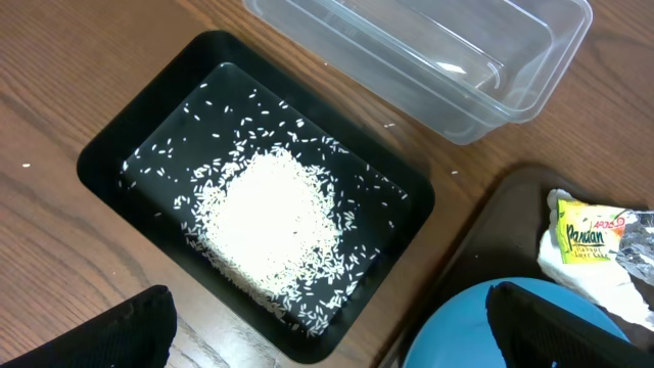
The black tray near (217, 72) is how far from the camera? ~34.4cm
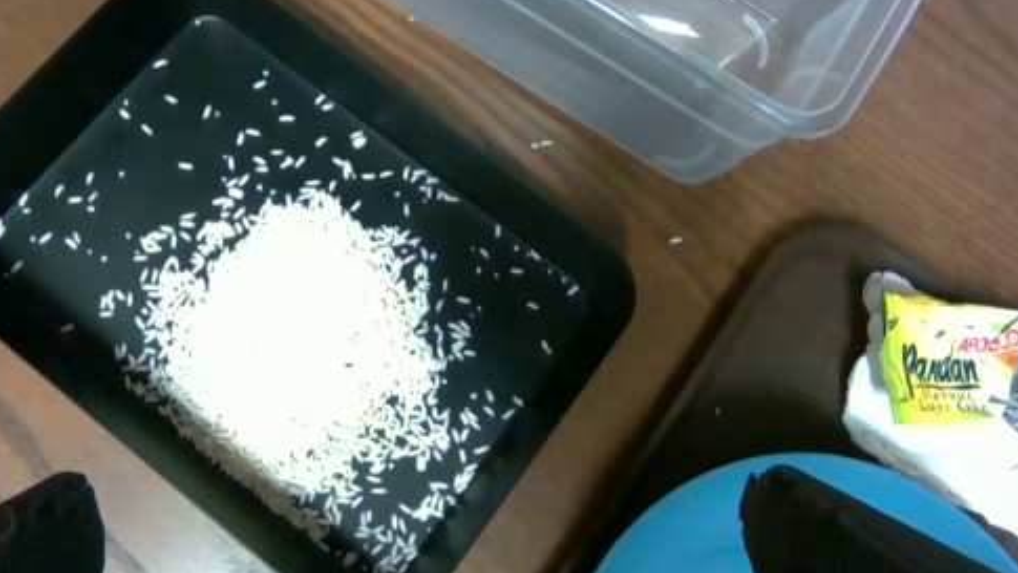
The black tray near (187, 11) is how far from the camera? ~34.0cm
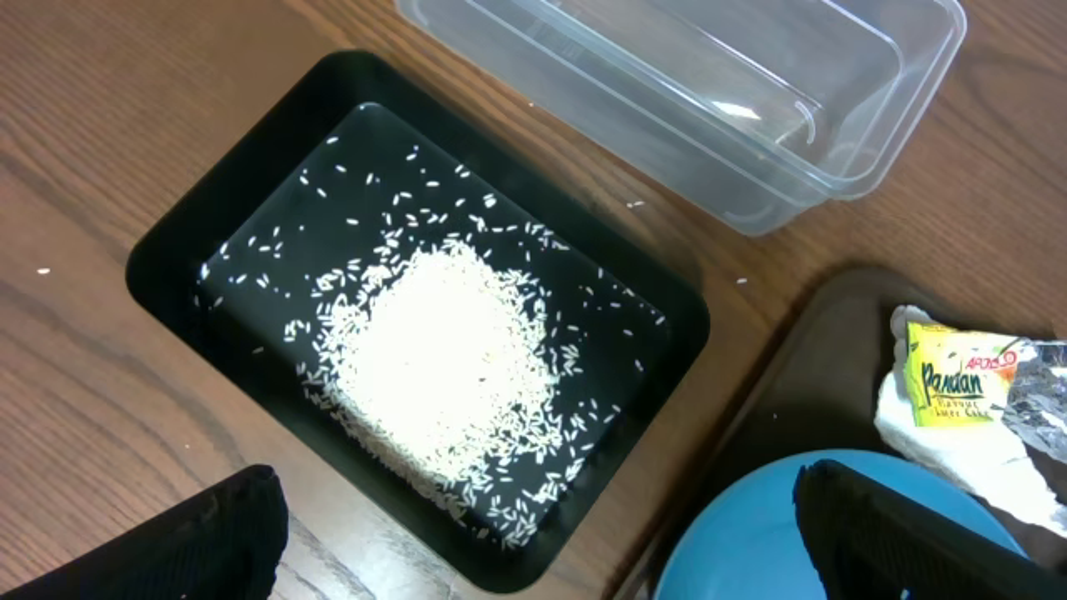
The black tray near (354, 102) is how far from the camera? ~34.2cm
